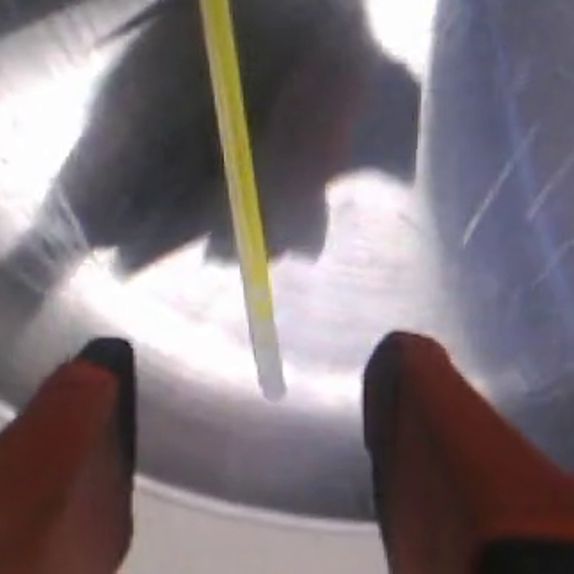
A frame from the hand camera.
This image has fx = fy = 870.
**Does the hand's line of travel pass the stick @ (217, 47) at a distance of 2 centimetres or less?**
No

**The stick @ (217, 47) — how far ahead of the fingertips along the approach axis in cm?**
5.3 centimetres

